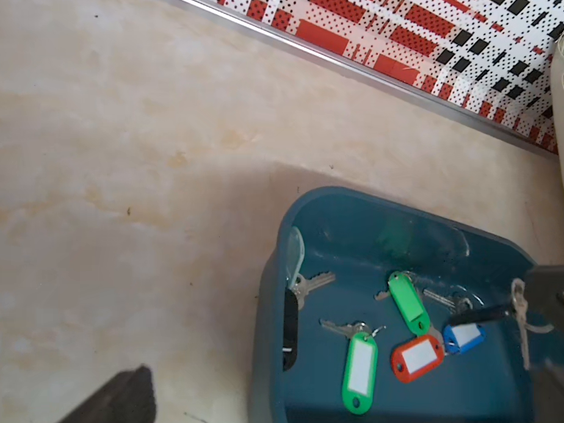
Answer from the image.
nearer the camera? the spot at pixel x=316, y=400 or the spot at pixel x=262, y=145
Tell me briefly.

The spot at pixel x=316, y=400, it seems.

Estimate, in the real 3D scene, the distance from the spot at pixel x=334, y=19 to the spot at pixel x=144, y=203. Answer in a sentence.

It's about 32.7 cm.

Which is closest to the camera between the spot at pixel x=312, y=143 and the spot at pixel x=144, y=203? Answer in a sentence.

It looks like the spot at pixel x=144, y=203 is nearer.

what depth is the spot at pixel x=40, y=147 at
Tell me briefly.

Around 28.2 cm.

